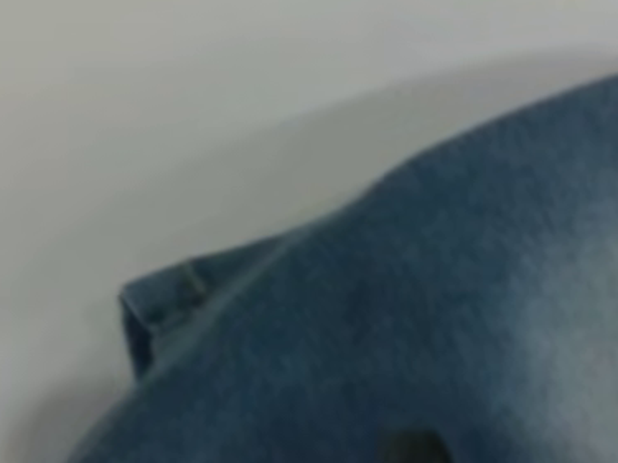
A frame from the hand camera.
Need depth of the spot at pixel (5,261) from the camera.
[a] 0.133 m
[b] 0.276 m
b
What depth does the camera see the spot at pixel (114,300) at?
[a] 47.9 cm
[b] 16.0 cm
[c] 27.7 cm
c
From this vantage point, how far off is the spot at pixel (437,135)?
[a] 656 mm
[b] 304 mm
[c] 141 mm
b
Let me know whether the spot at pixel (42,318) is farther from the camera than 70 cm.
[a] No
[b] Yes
a
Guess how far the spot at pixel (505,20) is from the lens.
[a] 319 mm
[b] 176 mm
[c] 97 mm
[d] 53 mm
a
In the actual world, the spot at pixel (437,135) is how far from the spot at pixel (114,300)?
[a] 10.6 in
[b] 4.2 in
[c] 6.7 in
b
